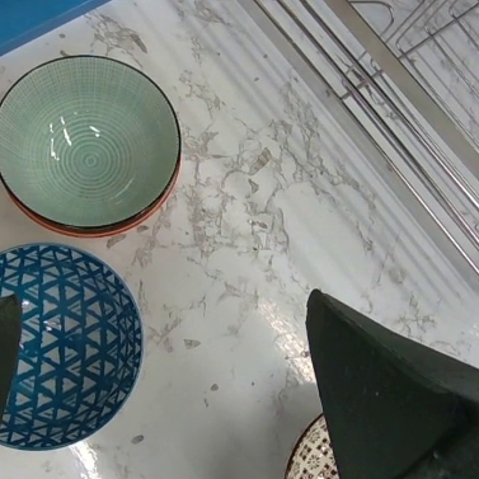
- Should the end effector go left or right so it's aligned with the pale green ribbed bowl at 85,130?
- left
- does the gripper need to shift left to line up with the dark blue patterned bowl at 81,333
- yes
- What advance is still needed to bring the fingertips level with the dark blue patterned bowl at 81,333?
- ~8.6 centimetres
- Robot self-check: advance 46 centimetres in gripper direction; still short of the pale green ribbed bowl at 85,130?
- no
